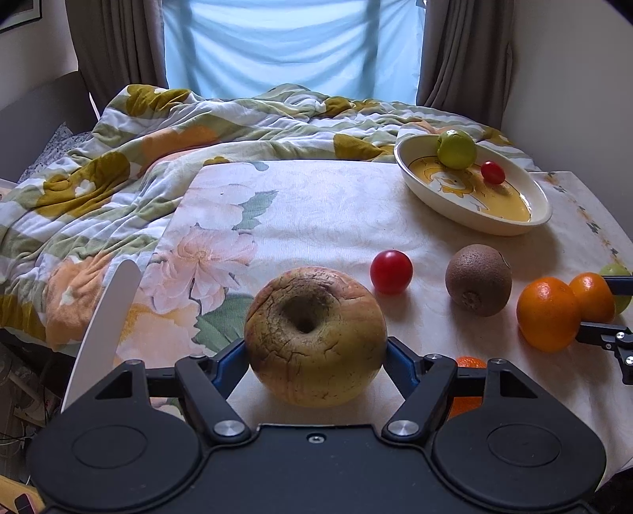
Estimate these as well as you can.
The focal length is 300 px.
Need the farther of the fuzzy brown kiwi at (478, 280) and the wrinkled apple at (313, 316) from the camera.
fuzzy brown kiwi
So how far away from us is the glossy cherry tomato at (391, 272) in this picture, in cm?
19.4
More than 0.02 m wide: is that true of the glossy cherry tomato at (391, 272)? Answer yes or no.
yes
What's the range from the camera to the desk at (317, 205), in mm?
277
